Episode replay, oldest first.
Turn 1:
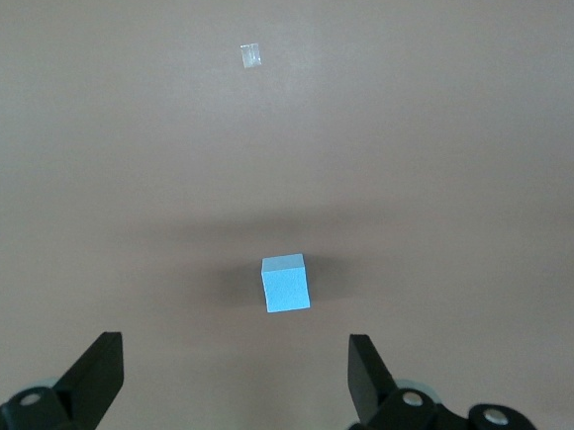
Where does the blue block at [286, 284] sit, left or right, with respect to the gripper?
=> right
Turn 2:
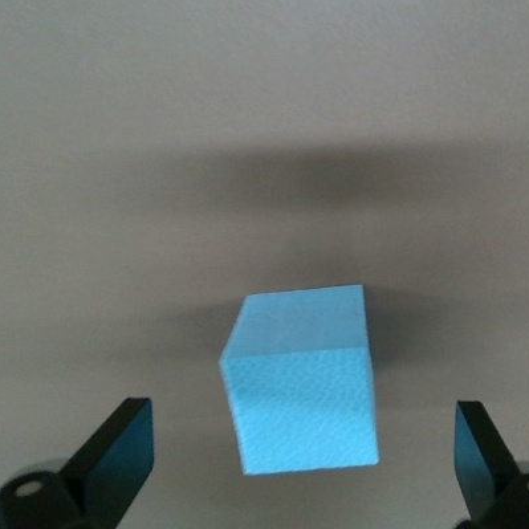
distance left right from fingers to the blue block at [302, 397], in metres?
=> 0.003 m to the left
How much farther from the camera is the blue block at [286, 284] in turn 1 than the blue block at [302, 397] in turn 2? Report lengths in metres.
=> 0.320 m
